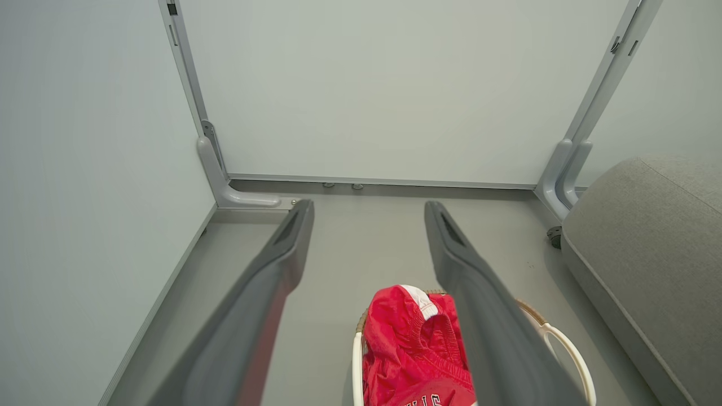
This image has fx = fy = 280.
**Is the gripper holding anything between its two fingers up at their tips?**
No, there is nothing held between the fingertips.

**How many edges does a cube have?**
A cube has twelve edges.

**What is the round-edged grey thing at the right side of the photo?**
It looks like a piece of grey upholstered furniture, such as a sofa or an ottoman.

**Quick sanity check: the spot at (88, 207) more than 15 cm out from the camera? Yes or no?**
yes

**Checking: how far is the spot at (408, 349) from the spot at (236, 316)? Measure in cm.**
roughly 40.3 cm

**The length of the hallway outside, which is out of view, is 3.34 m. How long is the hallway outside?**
The hallway outside is 3.34 m long.

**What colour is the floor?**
Grey.

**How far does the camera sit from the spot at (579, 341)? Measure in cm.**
roughly 56.7 cm

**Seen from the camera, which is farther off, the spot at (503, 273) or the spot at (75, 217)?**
the spot at (503, 273)

